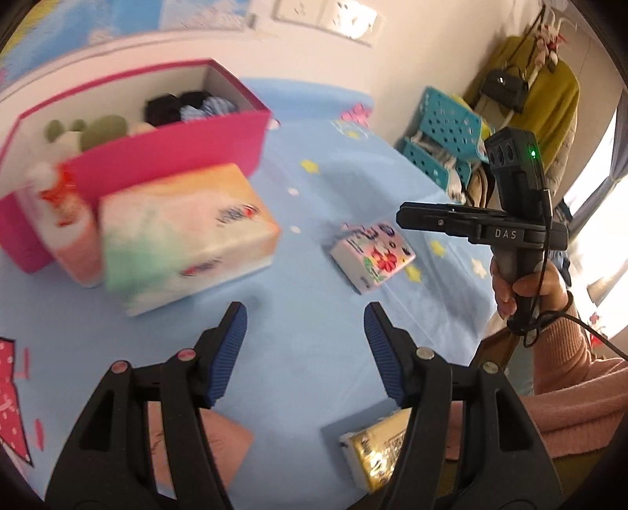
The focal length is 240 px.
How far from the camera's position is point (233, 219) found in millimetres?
159

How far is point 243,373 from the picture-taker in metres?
0.150

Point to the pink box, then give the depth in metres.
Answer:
[177,157], 0.166 metres

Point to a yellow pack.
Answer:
[372,451]

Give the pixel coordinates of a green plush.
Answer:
(104, 132)

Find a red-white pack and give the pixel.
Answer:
(63,220)

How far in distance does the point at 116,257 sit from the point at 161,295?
0.141 feet

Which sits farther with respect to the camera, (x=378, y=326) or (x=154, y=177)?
(x=154, y=177)

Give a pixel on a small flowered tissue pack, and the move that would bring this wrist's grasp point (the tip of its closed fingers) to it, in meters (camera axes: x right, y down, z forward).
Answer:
(372,255), offset (0.061, -0.028, 0.083)

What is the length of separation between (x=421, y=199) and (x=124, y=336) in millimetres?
410

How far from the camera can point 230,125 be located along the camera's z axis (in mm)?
175

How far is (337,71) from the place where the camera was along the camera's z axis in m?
0.409

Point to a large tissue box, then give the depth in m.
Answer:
(185, 235), 0.145 m

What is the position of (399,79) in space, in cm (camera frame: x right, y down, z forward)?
(26.0, -46.3, 50.9)

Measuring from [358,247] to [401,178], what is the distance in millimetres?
223

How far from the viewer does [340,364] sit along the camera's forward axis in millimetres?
174

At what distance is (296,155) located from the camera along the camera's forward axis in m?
0.323

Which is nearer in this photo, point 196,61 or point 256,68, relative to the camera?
point 196,61

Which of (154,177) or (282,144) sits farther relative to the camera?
(282,144)

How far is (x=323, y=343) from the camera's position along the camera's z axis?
181 millimetres

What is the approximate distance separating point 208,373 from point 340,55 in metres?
0.542

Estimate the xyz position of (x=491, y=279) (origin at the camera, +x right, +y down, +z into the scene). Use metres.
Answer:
(0.292, 0.050, 0.294)

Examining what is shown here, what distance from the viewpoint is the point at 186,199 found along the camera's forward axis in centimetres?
15.8
